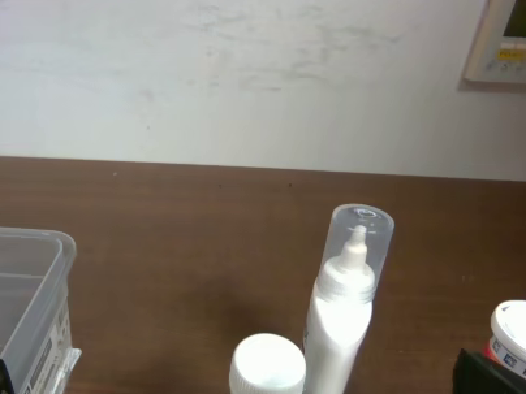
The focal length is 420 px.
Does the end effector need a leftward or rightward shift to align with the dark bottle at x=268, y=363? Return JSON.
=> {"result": "right"}
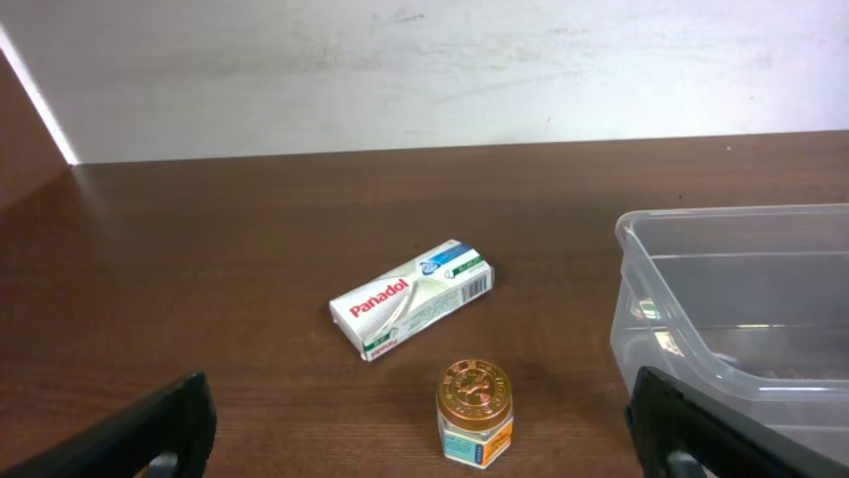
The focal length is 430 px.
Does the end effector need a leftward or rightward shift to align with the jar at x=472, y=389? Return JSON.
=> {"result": "right"}
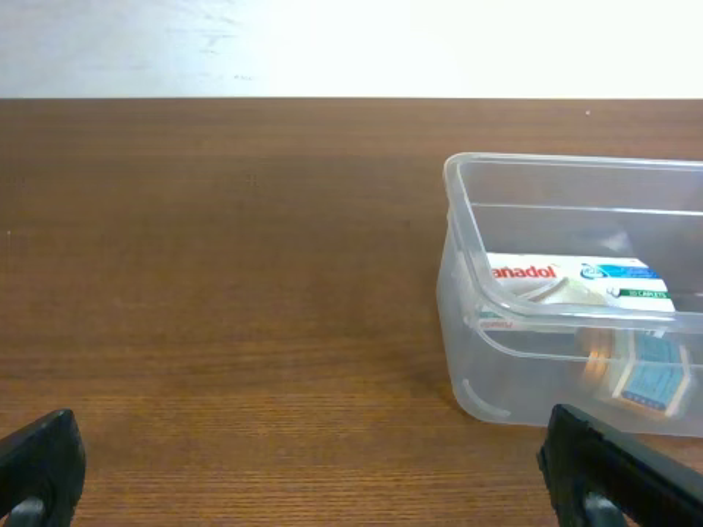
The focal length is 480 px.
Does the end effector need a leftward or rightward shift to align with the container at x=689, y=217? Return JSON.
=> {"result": "right"}
